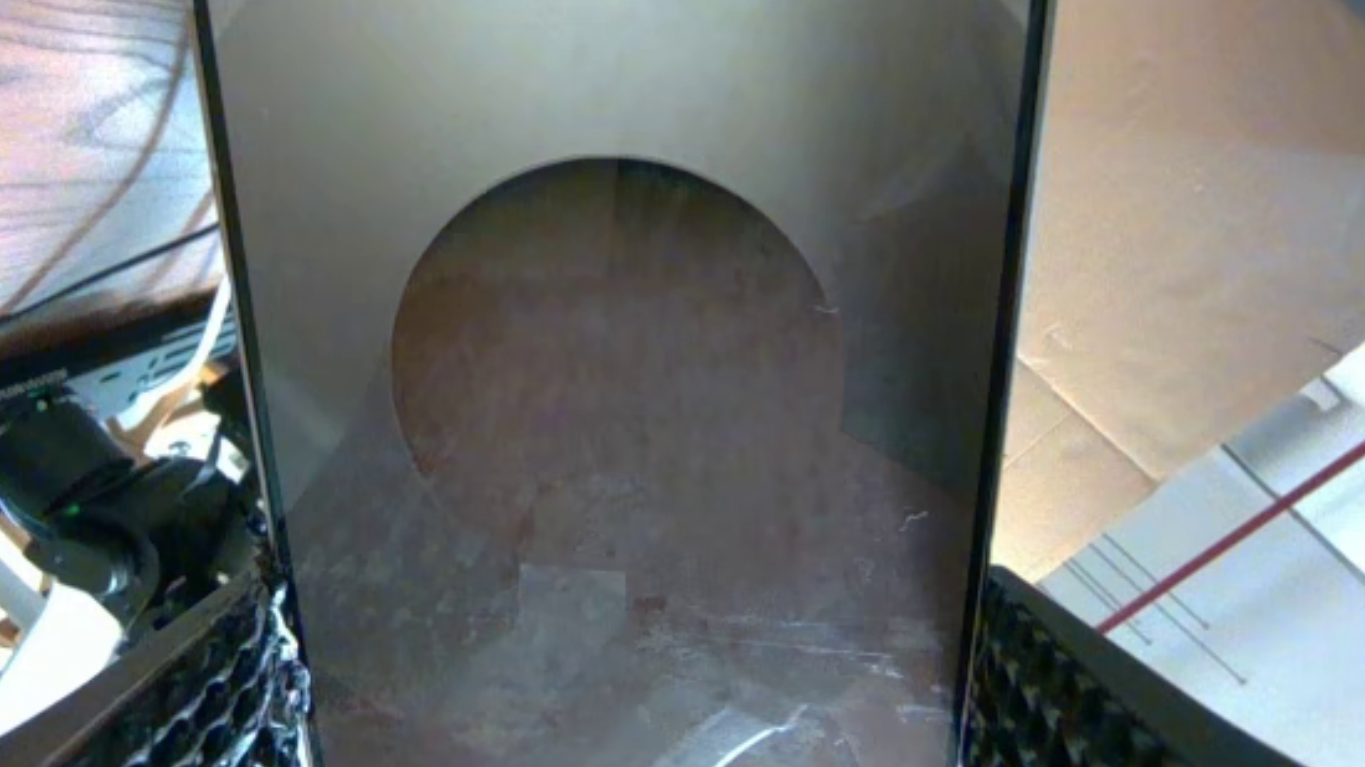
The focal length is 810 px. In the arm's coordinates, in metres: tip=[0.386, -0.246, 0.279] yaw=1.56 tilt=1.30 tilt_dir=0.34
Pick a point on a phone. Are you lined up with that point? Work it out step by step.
Phone: at (621, 107)
Going straight down, the gripper lands at: (642, 609)
Gap right in the picture ~ 0.041 m, after correcting for the viewing angle (in raw pixels, the point is left of the landing spot)
Gap up in the picture ~ 0.016 m
Picture right, in the arm's axes = (cos(yaw), sin(yaw)) = (cos(1.56), sin(1.56)) = (0.011, 1.000)
Picture up, in the arm's axes = (-sin(yaw), cos(yaw)) = (-1.000, 0.011)
Move = gap right * picture right + gap up * picture up = 0.041 * (0.011, 1.000) + 0.016 * (-1.000, 0.011) = (-0.016, 0.041) m
Target = tip + move = (0.386, -0.246) + (-0.016, 0.041) = (0.370, -0.205) m
Distance to move = sqrt((-0.016)**2 + 0.041**2) = 0.044 m
Lined up (within 0.02 m)? 0.044 >= 0.02, so no
